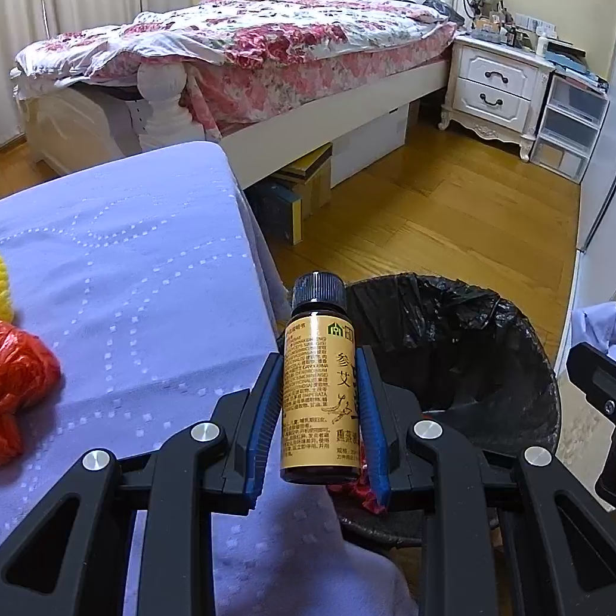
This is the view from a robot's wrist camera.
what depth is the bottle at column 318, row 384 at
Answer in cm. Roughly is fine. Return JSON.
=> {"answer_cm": 10}
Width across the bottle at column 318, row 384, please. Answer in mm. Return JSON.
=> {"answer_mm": 22}
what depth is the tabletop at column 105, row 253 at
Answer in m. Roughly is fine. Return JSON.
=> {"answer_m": 0.21}
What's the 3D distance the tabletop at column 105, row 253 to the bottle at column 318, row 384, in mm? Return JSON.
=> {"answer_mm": 185}
